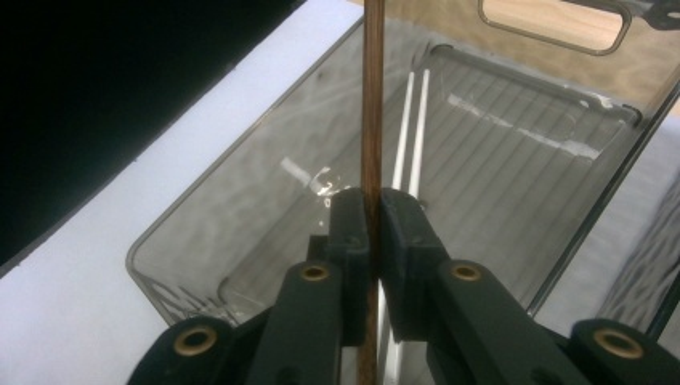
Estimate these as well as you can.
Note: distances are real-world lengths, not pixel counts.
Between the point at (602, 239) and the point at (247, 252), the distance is 21.0 centimetres.
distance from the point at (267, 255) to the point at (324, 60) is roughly 13.0 centimetres
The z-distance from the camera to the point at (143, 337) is 22.9 centimetres.
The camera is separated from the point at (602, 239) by 18.6 centimetres.
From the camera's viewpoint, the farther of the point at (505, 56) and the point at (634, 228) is the point at (505, 56).
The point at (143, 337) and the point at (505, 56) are 32.0 centimetres apart.
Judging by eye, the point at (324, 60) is 20.3 centimetres from the camera.
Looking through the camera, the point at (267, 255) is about 23.3 centimetres away.
